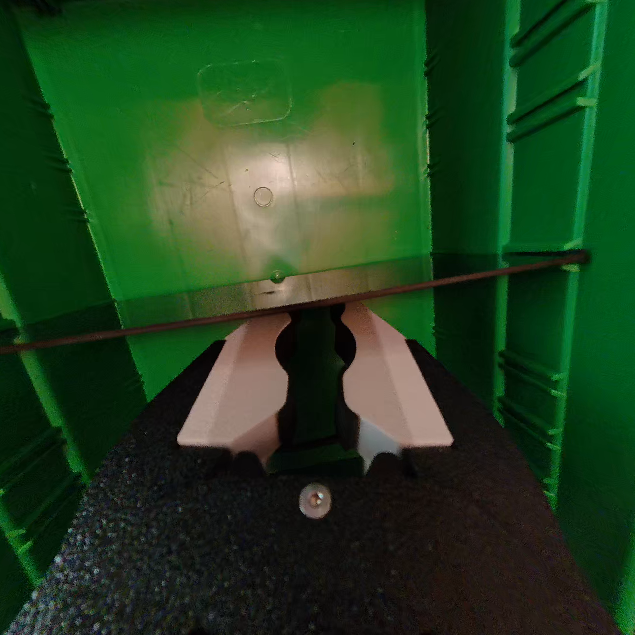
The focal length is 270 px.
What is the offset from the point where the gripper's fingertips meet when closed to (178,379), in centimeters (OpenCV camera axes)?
(-4.2, 3.3, -7.2)

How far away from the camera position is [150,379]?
16.1 centimetres

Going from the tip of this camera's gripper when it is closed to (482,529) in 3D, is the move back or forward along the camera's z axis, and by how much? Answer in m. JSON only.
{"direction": "back", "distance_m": 0.106}

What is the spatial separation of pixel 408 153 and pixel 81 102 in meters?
0.162

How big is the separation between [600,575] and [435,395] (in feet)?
0.328

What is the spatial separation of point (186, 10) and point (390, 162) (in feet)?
0.381

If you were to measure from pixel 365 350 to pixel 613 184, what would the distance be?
0.273 feet

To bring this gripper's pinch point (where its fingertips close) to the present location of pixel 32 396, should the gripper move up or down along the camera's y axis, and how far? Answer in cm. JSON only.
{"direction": "down", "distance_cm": 4.5}

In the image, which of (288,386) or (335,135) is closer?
(288,386)

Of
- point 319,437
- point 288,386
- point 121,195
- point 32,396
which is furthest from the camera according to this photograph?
point 319,437

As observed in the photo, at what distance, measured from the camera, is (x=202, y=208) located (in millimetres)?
141

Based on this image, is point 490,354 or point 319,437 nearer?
point 490,354

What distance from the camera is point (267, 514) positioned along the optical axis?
48mm

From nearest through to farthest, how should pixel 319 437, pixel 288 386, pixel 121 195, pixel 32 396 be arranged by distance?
pixel 288 386 → pixel 32 396 → pixel 121 195 → pixel 319 437

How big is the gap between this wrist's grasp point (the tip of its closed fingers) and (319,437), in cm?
10.1

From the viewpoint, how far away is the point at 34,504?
0.326ft

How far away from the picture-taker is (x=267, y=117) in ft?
0.440

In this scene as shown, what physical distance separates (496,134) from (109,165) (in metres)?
0.175

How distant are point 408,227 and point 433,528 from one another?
0.142m

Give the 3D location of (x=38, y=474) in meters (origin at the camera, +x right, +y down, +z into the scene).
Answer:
(-0.107, 0.060, 0.102)

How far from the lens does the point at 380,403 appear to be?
2.89 inches

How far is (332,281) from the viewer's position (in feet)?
0.496

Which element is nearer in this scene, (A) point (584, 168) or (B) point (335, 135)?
(A) point (584, 168)

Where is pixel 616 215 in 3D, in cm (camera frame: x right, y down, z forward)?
(8.3, -2.8, 7.4)

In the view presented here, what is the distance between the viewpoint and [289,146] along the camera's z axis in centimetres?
13.8

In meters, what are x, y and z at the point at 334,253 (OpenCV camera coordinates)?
(0.010, -0.037, 0.153)

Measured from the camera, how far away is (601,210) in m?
0.077
